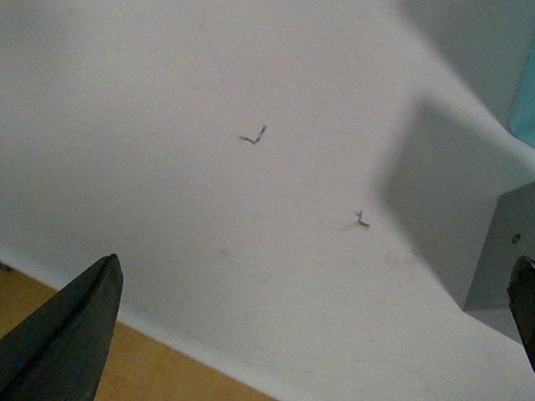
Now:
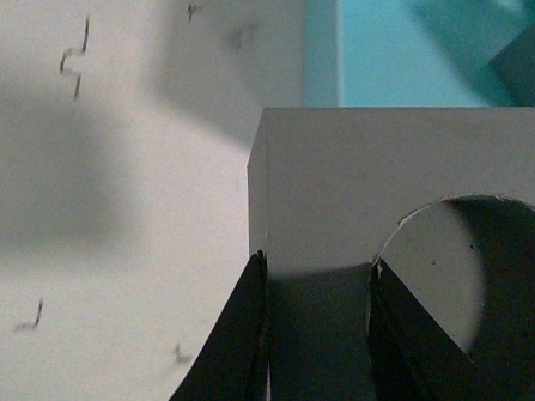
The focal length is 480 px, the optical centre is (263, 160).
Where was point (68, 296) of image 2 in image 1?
[287, 132]
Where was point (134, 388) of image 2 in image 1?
[318, 226]
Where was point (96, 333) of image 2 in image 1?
[300, 170]
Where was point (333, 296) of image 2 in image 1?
moved
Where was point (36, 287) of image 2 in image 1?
[264, 115]
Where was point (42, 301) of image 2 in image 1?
[265, 127]
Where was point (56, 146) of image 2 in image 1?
[309, 14]
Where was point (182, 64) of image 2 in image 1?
out of view
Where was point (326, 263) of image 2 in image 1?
moved
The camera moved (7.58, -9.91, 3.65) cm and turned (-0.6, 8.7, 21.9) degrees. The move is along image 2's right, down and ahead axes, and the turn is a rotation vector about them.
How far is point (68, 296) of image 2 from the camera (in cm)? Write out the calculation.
Match in image 1: (287, 132)
Lens distortion: small
Without the rotation = (287, 132) rotated by (0.6, -8.7, -21.9) degrees = (202, 134)
Parallax in y = 134 - 296 = -162 px
Pixels from centre = 134 - 160 = -26 px
Depth = (focal length * move down - pixels from centre * move ahead) / parallax = (480 * (-9.91) - (-26) * 3.65) / (-162) = (-4756.8 - (-94.9)) / (-162) = -4661.9 / (-162) = 28.8 cm
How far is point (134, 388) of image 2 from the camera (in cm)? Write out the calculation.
Match in image 1: (318, 226)
Lens distortion: small
Without the rotation = (318, 226) rotated by (0.6, -8.7, -21.9) degrees = (266, 209)
Parallax in y = 209 - 388 = -179 px
Pixels from centre = 209 - 160 = 49 px
Depth = (focal length * move down - pixels from centre * move ahead) / parallax = (480 * (-9.91) - 49 * 3.65) / (-179) = (-4756.8 - 178.85) / (-179) = -4935.65 / (-179) = 27.6 cm
